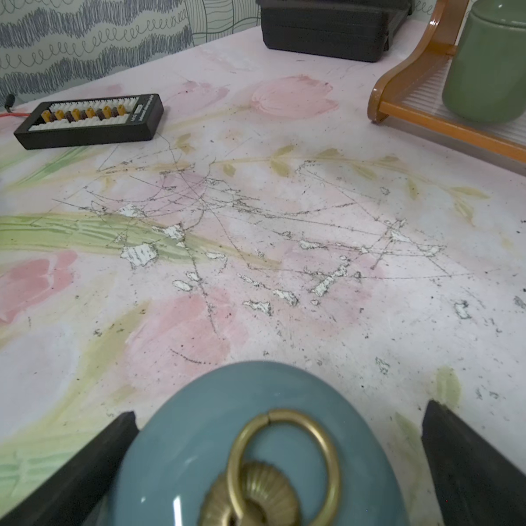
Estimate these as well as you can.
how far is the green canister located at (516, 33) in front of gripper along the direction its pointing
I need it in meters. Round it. around 0.21 meters
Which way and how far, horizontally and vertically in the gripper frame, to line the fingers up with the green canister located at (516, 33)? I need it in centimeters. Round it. right: 18 centimeters, then up: 13 centimeters
